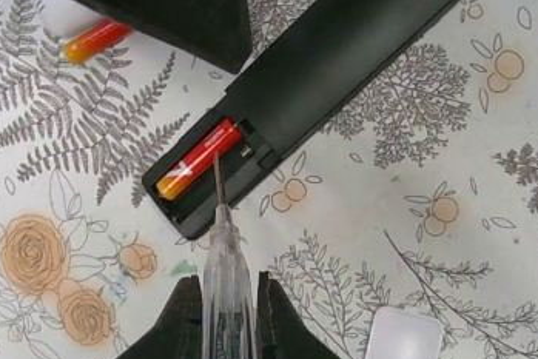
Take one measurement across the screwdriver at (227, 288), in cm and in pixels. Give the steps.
Actual size ≈ 1.2 cm
Edge pixels: (202, 288), (250, 288)
Size in the image = 250 - 202 = 48 px
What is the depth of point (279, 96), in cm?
24.2
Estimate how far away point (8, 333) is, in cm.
30.3
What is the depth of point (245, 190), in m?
0.255
